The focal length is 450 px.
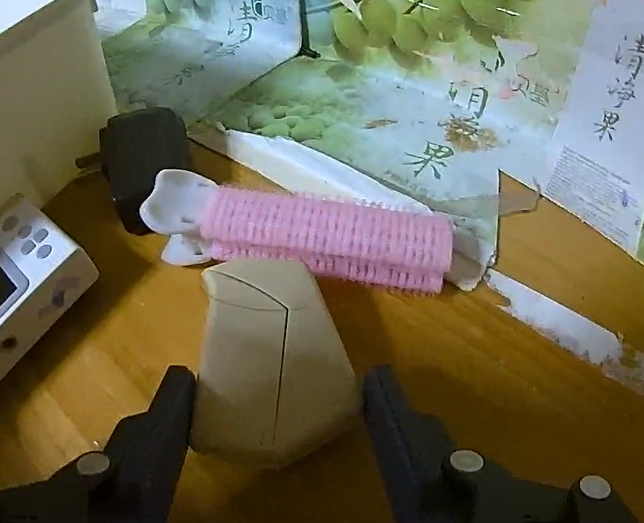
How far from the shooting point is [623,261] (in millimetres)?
161

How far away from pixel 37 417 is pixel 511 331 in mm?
169

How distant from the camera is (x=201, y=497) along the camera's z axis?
116mm

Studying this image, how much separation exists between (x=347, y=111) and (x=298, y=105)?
0.082 feet

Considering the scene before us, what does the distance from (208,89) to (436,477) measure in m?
0.22

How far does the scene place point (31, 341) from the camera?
135mm

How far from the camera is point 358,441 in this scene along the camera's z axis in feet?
0.42

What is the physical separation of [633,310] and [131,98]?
0.897ft

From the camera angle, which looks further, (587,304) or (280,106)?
(280,106)

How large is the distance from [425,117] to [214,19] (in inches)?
6.53

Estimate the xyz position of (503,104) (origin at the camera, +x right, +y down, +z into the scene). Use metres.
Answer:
(0.091, -0.077, 0.200)

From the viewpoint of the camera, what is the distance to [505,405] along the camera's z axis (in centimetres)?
13.1

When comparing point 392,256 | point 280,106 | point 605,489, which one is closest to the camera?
point 605,489

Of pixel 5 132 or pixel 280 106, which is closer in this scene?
pixel 5 132

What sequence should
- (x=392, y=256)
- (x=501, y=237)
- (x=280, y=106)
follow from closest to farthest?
(x=392, y=256) → (x=501, y=237) → (x=280, y=106)

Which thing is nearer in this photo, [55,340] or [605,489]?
[605,489]

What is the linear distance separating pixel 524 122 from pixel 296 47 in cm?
13.8

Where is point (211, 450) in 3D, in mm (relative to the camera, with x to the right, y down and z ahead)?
(-27, 47, 102)

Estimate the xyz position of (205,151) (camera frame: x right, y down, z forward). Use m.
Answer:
(-0.054, -0.051, 0.200)

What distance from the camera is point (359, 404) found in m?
0.11

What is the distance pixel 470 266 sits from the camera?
0.524 feet

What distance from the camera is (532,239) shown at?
0.552 ft

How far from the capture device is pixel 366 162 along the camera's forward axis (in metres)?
0.19
